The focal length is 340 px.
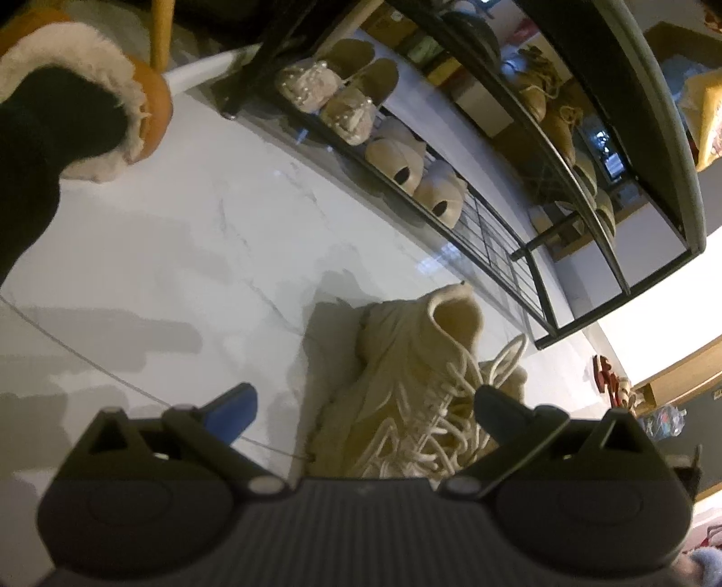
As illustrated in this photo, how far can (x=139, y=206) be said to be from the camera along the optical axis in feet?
0.77

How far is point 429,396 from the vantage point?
9.23 inches

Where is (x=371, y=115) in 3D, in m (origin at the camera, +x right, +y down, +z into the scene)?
(0.012, -0.275, 0.434)

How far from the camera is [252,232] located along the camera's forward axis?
31.0cm

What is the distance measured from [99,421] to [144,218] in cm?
22.6

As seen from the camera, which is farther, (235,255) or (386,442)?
(235,255)

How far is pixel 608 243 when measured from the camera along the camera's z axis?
1.543ft

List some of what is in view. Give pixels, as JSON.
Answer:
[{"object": "black wire shoe rack", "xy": [497, 217]}]

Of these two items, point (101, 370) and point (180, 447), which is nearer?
point (180, 447)

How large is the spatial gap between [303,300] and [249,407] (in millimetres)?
198

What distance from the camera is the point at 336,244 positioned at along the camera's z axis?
38.7 centimetres

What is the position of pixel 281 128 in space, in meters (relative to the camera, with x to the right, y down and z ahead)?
(-0.120, -0.260, 0.435)

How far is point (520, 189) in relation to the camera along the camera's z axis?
200.6cm

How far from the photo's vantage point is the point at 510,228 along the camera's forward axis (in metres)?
0.83

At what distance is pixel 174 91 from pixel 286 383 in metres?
0.29

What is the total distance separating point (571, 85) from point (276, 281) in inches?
117.64

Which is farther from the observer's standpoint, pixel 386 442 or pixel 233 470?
pixel 386 442

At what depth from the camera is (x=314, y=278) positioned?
0.34m
